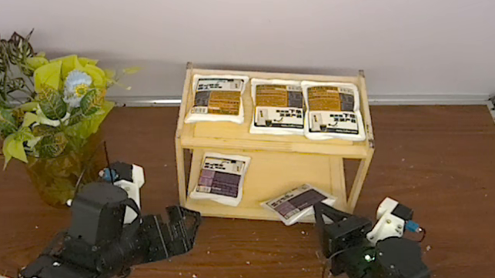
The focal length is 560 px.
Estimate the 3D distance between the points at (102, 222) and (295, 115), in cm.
39.0
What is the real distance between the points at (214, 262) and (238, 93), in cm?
30.4
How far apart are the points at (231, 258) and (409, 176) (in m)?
0.406
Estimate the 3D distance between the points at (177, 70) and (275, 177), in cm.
28.5
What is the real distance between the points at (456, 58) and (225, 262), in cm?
64.9
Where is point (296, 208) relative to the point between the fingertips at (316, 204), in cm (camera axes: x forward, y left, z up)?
2.0, 2.9, -0.8
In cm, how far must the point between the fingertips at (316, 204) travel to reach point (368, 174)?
9.6
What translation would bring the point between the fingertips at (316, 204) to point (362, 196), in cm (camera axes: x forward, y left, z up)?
4.3, -8.6, 0.9
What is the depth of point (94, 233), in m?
0.658
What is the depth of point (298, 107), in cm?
91.9
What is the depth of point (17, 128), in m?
0.901
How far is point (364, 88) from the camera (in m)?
0.946
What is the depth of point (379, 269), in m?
0.720
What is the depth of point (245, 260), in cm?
99.2
